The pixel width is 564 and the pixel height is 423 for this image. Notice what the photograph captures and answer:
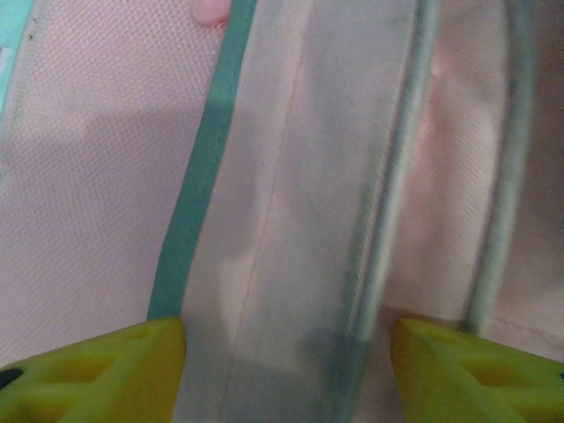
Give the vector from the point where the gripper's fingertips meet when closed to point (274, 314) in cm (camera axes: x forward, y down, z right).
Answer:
(0.4, -0.5, -0.3)

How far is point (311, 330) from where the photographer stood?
0.308ft

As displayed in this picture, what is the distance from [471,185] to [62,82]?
138 millimetres

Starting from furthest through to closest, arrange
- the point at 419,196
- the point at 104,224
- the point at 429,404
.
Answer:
the point at 104,224, the point at 419,196, the point at 429,404

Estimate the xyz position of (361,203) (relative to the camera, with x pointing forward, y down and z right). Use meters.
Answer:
(0.091, -0.002, 0.021)

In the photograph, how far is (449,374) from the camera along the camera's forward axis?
63 millimetres

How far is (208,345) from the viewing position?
9.9 cm

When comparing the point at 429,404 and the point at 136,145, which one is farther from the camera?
the point at 136,145

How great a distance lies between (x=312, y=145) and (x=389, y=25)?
3.8 cm

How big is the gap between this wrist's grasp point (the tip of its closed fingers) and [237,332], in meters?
0.015

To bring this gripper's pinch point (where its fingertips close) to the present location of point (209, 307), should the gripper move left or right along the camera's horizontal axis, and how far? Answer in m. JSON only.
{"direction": "left", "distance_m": 0.022}

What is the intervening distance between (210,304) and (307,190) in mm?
43

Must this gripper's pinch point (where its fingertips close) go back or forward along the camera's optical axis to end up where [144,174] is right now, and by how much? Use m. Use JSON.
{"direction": "forward", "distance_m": 0.021}

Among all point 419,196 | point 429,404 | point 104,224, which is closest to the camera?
point 429,404

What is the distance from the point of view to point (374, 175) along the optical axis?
0.297ft

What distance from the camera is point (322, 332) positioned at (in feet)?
0.305

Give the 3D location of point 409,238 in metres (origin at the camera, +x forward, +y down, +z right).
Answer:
(0.092, 0.007, 0.034)

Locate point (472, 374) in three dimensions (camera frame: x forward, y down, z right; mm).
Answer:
(69, 33, 39)

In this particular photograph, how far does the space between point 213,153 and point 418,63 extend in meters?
0.061

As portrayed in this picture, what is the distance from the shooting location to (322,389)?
0.302 ft

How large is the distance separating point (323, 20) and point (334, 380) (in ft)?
0.328

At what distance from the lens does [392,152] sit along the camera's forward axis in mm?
89

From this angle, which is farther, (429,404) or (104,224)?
(104,224)

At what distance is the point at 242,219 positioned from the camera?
0.328ft

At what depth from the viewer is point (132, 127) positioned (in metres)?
0.115

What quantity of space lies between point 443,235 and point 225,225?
0.060 metres

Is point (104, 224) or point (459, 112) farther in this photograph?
point (104, 224)
